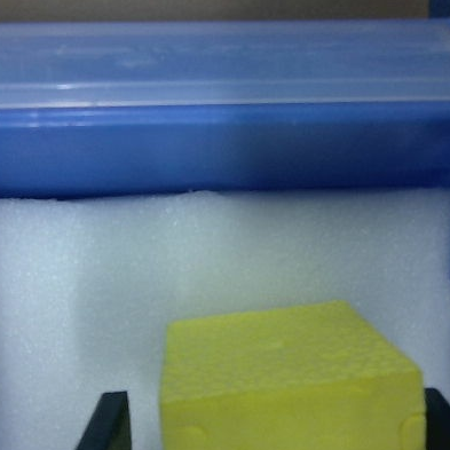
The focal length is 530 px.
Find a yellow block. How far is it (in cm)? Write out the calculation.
Pixel: (292, 400)
Opposite edges: (160, 396), (423, 396)
Size in the image = 423 - 160 = 263 px
Physical size ≈ 6.0 cm
Distance = focal length * physical size / size in the image = 530 * 6.0 / 263 = 12.1 cm
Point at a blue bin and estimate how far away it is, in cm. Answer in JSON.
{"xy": [57, 111], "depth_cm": 12.9}
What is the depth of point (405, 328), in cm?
17.4
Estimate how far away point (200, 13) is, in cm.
19.8
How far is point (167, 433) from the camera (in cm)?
11.8
